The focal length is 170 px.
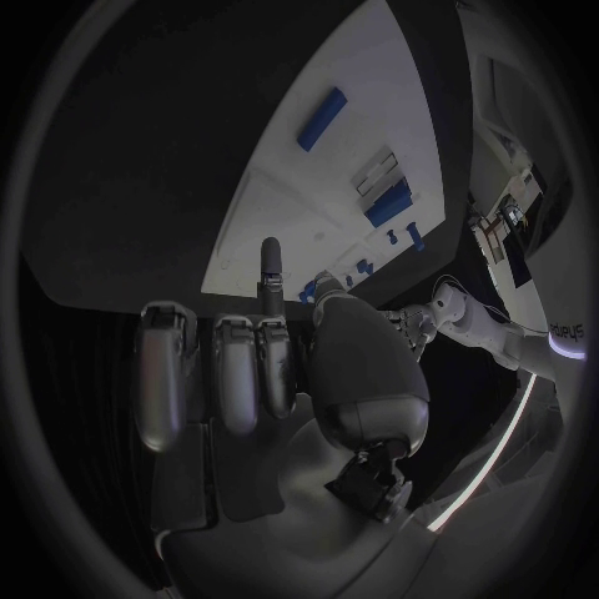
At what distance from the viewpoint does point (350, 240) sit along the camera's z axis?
10.93 inches

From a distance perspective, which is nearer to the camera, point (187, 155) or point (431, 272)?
point (187, 155)

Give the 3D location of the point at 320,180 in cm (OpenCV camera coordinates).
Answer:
(2.8, -10.9, 17.3)

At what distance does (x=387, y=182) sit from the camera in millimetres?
171

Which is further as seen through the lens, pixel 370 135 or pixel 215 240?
pixel 215 240

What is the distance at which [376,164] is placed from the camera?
0.155 m

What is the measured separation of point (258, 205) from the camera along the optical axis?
166mm

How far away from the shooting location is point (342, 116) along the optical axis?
117 mm

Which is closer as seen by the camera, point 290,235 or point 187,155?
point 187,155

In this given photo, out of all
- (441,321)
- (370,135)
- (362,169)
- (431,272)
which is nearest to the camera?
(370,135)

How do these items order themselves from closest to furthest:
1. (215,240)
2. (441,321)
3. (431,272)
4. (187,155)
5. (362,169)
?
(187,155) → (362,169) → (215,240) → (441,321) → (431,272)

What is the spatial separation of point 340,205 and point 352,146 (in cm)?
7.1

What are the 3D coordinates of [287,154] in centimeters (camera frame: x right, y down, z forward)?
(-0.8, -11.2, 14.0)

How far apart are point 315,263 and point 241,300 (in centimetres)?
17.2

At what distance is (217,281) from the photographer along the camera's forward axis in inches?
10.95

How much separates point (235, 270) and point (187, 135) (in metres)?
0.183

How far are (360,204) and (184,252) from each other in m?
0.257

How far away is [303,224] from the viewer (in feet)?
0.681

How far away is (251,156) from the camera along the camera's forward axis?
0.439 feet

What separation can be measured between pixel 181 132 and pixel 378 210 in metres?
0.228

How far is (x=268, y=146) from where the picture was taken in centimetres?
12.9

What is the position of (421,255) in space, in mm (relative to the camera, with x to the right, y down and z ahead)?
(371, -103, 407)

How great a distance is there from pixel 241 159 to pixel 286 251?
12.8 cm
